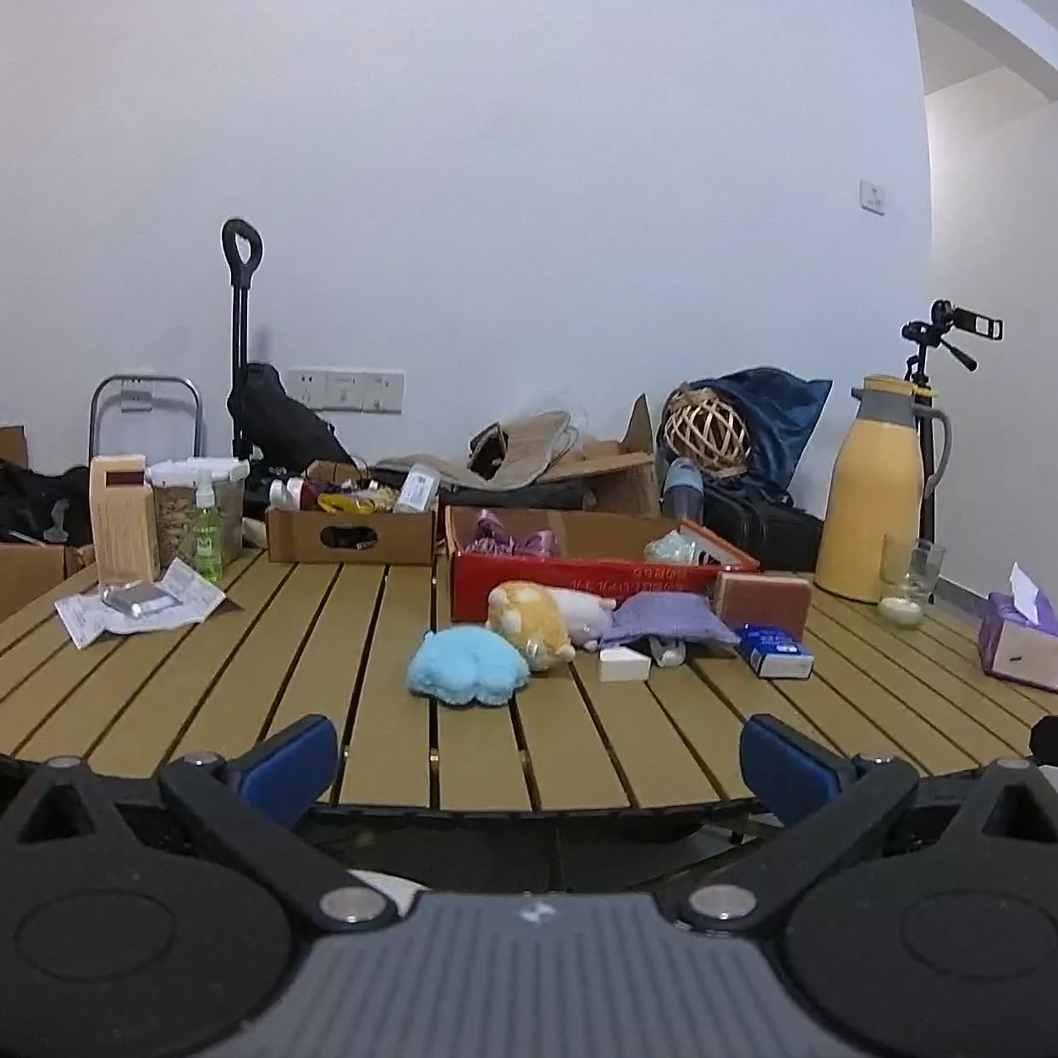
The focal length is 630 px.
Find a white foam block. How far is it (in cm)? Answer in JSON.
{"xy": [620, 663], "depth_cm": 51.7}
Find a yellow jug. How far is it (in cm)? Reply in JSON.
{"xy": [879, 487], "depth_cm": 75.0}
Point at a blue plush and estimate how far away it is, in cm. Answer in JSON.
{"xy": [460, 666], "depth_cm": 46.0}
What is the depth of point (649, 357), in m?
1.37
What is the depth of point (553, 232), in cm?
126.0
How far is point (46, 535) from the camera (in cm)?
79.4
